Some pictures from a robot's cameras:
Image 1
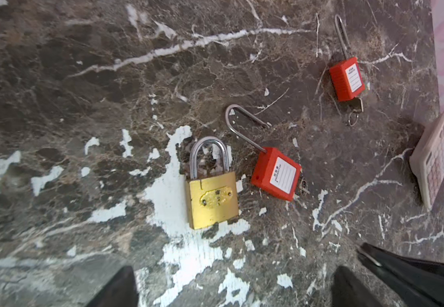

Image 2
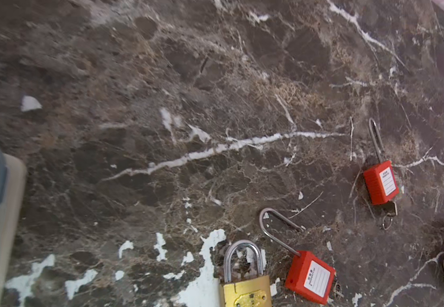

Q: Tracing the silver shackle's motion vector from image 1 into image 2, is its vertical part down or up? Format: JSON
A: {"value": "down"}
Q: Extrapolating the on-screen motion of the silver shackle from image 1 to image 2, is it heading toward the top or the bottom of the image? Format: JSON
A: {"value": "the bottom"}
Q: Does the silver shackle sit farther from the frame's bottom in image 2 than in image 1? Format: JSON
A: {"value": "no"}
